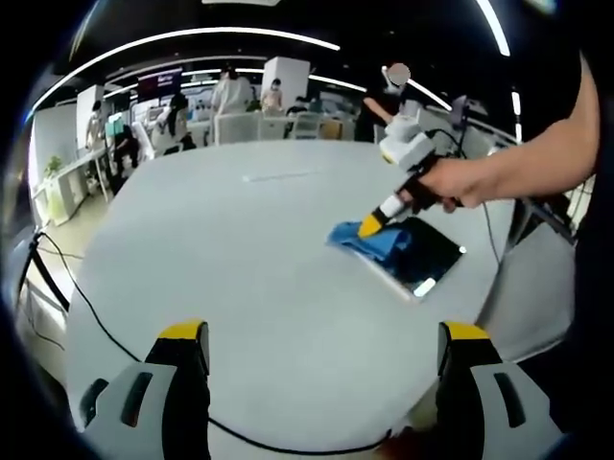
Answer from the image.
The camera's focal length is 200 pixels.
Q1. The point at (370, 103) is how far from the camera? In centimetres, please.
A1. 146.0 cm

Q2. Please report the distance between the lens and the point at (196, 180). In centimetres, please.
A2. 52.1 cm

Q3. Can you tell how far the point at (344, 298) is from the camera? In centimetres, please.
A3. 25.3 cm

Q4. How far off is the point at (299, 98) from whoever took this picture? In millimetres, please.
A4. 4652 mm

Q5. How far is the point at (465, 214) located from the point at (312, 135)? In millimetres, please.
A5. 3031 mm

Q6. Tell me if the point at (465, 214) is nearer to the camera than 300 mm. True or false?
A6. false

